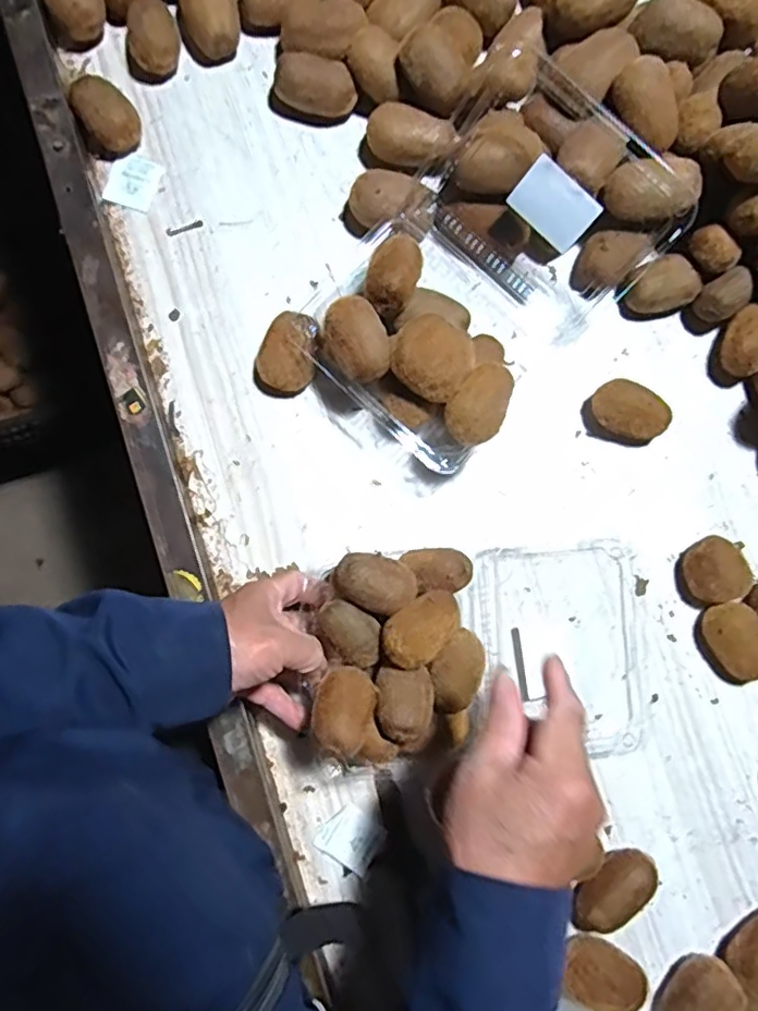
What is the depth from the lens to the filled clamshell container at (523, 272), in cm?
50.5
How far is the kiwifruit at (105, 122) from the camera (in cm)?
53.5
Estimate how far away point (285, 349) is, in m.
0.49
